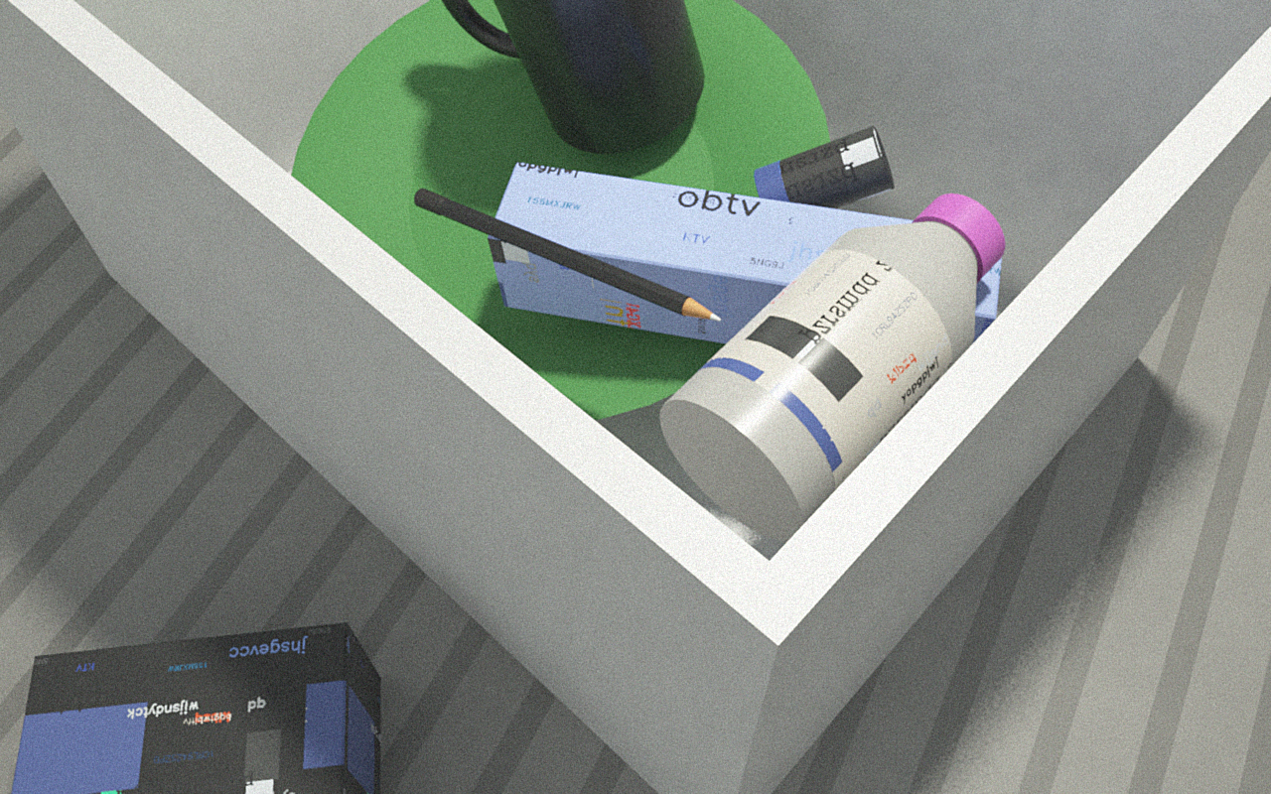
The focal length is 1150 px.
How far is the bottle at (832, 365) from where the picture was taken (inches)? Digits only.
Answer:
13.1
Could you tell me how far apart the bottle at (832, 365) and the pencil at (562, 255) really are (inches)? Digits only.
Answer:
4.6
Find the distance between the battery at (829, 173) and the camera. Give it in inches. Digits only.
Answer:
17.6
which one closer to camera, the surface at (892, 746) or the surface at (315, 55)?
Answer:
surface at (892, 746)
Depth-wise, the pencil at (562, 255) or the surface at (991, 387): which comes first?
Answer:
surface at (991, 387)
